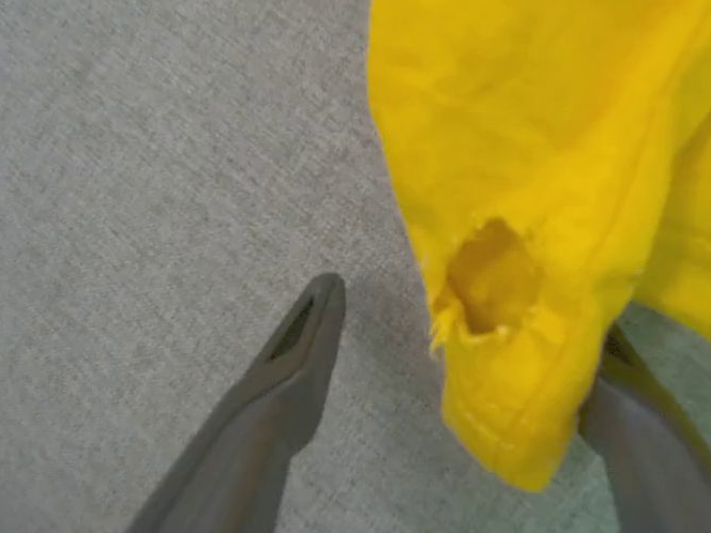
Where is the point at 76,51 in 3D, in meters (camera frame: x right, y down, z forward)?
(-0.065, -0.050, 0.131)

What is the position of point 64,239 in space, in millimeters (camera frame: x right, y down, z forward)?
(-65, -7, 132)

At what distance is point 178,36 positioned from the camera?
122 millimetres

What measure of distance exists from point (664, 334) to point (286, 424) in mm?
67

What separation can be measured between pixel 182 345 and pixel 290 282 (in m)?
0.028

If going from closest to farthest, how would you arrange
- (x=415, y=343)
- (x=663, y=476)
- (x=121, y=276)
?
(x=663, y=476) < (x=415, y=343) < (x=121, y=276)

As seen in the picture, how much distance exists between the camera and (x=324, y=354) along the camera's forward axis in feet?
0.301

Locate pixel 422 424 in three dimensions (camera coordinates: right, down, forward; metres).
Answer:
(0.013, 0.030, 0.103)

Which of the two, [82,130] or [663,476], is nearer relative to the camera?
[663,476]

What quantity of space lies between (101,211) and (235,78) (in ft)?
0.140

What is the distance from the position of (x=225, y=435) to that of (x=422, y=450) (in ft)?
0.137

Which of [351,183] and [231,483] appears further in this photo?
[351,183]

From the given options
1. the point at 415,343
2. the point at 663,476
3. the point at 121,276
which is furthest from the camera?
the point at 121,276

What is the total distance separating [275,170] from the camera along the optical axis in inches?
4.45

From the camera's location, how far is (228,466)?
7.2 centimetres

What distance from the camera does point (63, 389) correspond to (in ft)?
0.441

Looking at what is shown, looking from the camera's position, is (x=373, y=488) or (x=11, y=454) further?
(x=11, y=454)

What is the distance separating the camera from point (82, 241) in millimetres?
130

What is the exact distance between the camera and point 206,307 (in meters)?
0.118

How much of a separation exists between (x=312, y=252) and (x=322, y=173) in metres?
0.016

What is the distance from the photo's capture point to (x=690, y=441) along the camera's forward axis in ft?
0.215

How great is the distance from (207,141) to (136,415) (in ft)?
0.201

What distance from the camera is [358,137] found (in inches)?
4.21
